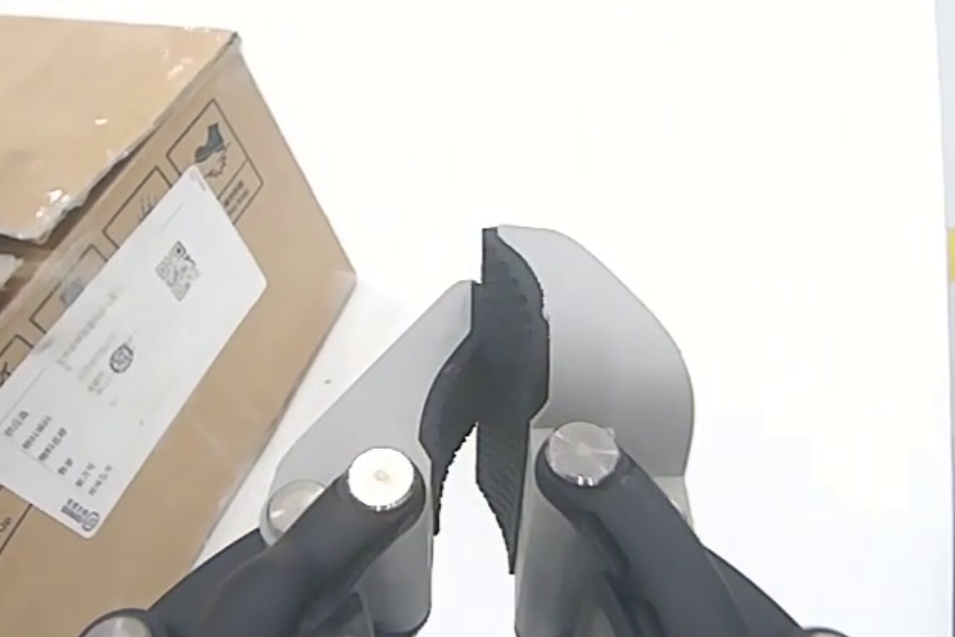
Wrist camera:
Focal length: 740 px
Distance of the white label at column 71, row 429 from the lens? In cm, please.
Roughly 26.5 cm from the viewpoint.
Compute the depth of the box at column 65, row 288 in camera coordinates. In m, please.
0.251 m.
